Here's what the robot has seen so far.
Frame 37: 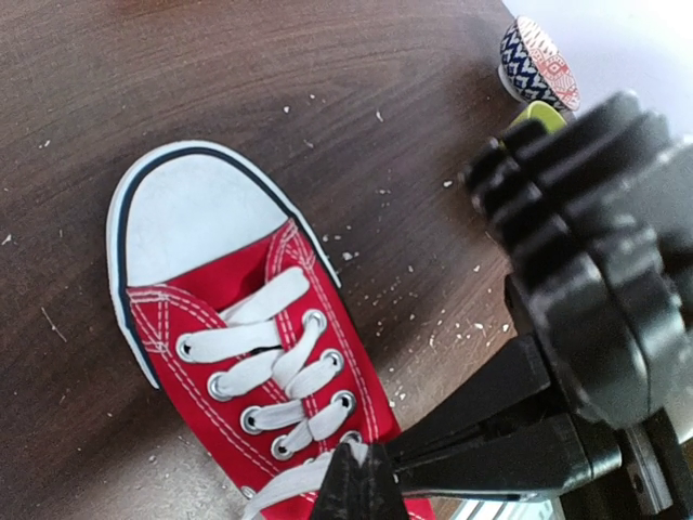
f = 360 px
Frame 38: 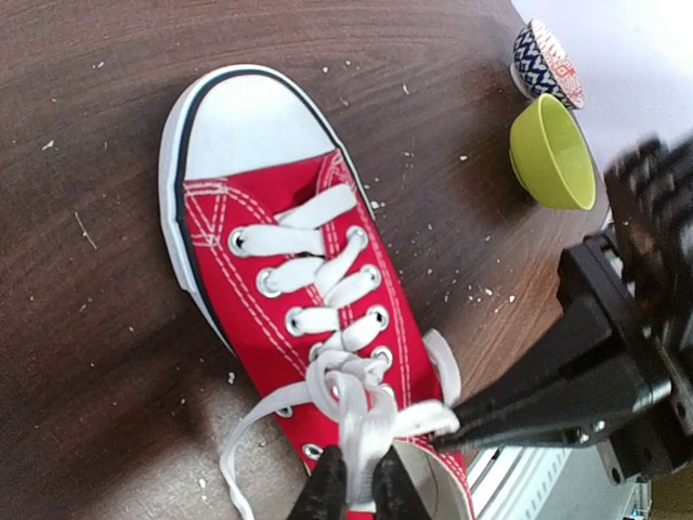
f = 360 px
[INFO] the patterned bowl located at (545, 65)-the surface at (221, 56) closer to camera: surface at (221, 56)
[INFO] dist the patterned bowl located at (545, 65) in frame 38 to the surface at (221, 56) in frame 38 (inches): 11.9
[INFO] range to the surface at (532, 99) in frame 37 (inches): 12.0
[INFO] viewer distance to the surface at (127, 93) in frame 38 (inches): 5.3
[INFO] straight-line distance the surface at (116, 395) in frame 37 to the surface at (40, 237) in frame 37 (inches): 3.0
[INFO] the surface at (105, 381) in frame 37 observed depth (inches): 4.9
